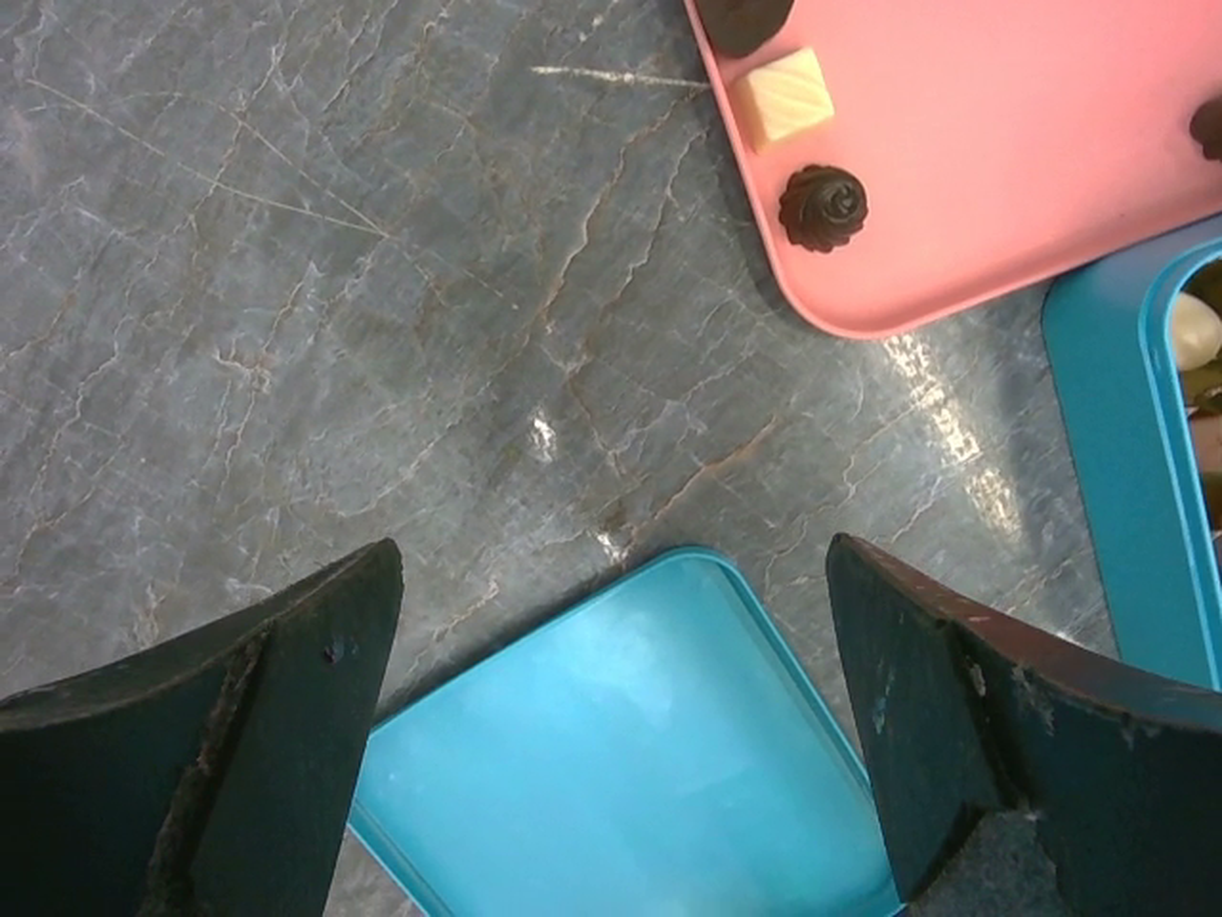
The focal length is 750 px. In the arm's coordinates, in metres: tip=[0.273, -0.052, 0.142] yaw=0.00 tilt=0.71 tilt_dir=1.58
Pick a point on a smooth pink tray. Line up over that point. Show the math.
Smooth pink tray: pixel (1012, 134)
Going straight down, the gripper lands at: (621, 450)
Error right in the image ≈ 0.137 m
Error up in the image ≈ 0.110 m
Image right, in the arm's axes = (cos(yaw), sin(yaw)) = (cos(0.00), sin(0.00)) = (1.000, 0.000)
Image up, in the arm's axes = (-sin(yaw), cos(yaw)) = (0.000, 1.000)
Move = error right × image right + error up × image up = 0.137 × (1.000, 0.000) + 0.110 × (0.000, 1.000) = (0.137, 0.110) m
Goal = tip + move = (0.273, -0.052) + (0.137, 0.110) = (0.410, 0.058) m
Distance to move = √(0.137² + 0.110²) = 0.176 m
Lined up already (within 0.02 m)? 0.176 ≥ 0.02, so no
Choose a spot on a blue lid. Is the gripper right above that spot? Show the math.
Blue lid: pixel (642, 759)
Going straight down, the gripper lands at: (621, 450)
Error right in the image ≈ 0.008 m
Error up in the image ≈ -0.127 m
Image right, in the arm's axes = (cos(yaw), sin(yaw)) = (cos(0.00), sin(0.00)) = (1.000, 0.000)
Image up, in the arm's axes = (-sin(yaw), cos(yaw)) = (0.000, 1.000)
Move = error right × image right + error up × image up = 0.008 × (1.000, 0.000) + (-0.127) × (0.000, 1.000) = (0.008, -0.127) m
Goal = tip + move = (0.273, -0.052) + (0.008, -0.127) = (0.281, -0.179) m
Distance to move = √(0.008² + (-0.127)²) = 0.127 m
Lined up (within 0.02 m)? 0.127 ≥ 0.02, so no
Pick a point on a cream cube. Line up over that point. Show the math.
Cream cube: pixel (783, 100)
Going straight down, the gripper lands at: (621, 450)
Error right in the image ≈ 0.053 m
Error up in the image ≈ 0.117 m
Image right, in the arm's axes = (cos(yaw), sin(yaw)) = (cos(0.00), sin(0.00)) = (1.000, 0.000)
Image up, in the arm's axes = (-sin(yaw), cos(yaw)) = (0.000, 1.000)
Move = error right × image right + error up × image up = 0.053 × (1.000, 0.000) + 0.117 × (0.000, 1.000) = (0.053, 0.117) m
Goal = tip + move = (0.273, -0.052) + (0.053, 0.117) = (0.326, 0.065) m
Distance to move = √(0.053² + 0.117²) = 0.128 m
Lined up already (within 0.02 m)? 0.128 ≥ 0.02, so no
